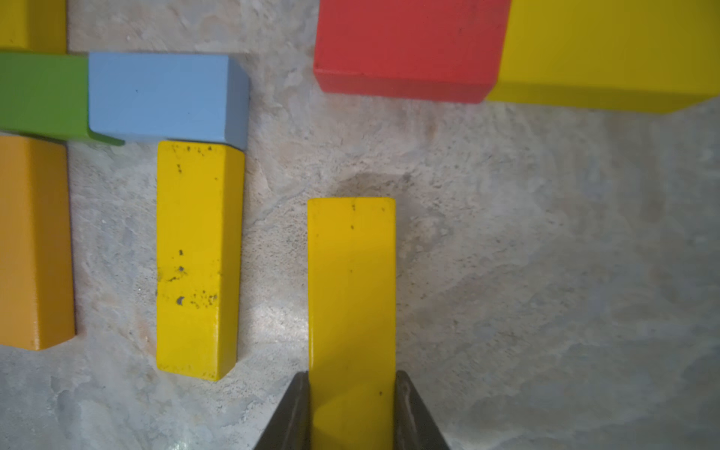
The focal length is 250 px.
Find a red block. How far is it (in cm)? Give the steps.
Location: (408, 49)
Edge pixels: (315, 51), (501, 51)
Apparent size = 501 - 315 = 186 px
Real size ≈ 6.1 cm
Distance from the camera = focal length · real size / apparent size = 250 · 6.1 / 186 = 8.2 cm
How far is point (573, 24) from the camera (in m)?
0.077
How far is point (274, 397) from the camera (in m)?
0.118
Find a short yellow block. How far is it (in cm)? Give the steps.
Location: (201, 171)
Edge pixels: (192, 376), (201, 143)
Apparent size = √((201 - 192)² + (376 - 143)²) = 233 px
Real size ≈ 8.9 cm
Distance from the camera = focal length · real size / apparent size = 250 · 8.9 / 233 = 9.5 cm
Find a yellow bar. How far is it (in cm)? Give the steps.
Location: (356, 269)
Edge pixels: (309, 323), (395, 323)
Apparent size = 395 - 309 = 86 px
Real size ≈ 2.8 cm
Distance from the camera = focal length · real size / apparent size = 250 · 2.8 / 86 = 8.1 cm
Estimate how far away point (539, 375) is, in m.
0.101
